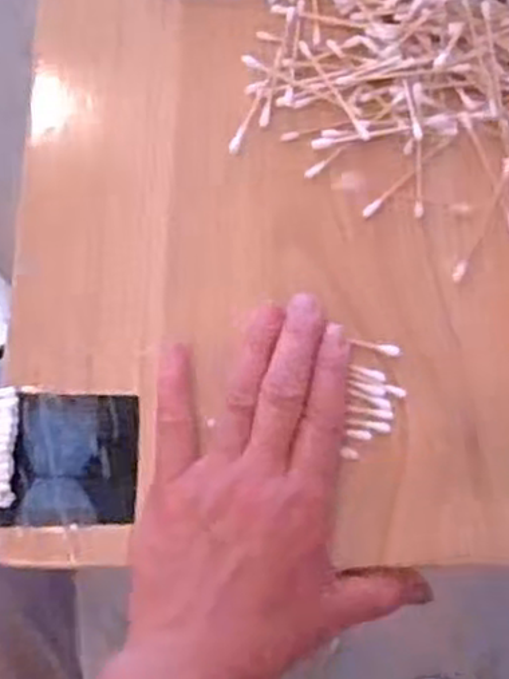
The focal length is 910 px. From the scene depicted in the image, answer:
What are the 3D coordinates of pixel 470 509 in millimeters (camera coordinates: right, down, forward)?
(100, 77, 435)

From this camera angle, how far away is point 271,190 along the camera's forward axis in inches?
18.74

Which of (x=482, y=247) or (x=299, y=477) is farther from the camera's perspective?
(x=482, y=247)

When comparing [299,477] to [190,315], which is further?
[190,315]

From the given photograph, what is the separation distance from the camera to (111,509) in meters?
0.436

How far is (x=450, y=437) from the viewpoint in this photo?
44.4cm

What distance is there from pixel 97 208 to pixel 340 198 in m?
0.127

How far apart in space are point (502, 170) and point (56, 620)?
0.328 metres

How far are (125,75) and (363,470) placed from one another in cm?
24.5

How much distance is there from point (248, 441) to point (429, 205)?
0.160 metres

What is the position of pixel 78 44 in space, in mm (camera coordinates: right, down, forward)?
(-98, -164, 492)

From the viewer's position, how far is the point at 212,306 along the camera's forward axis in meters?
0.462

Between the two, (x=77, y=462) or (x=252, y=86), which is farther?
(x=252, y=86)

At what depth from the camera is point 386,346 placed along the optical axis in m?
0.451

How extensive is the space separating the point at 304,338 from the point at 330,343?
1.3 cm

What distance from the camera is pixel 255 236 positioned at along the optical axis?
47.2 centimetres

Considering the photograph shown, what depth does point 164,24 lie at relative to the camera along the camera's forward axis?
506mm

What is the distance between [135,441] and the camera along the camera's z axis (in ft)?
1.463

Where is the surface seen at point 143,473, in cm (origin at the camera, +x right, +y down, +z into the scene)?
(-5.2, 6.2, 43.9)

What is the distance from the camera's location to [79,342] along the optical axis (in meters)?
0.453

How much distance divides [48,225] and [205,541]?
0.578 ft
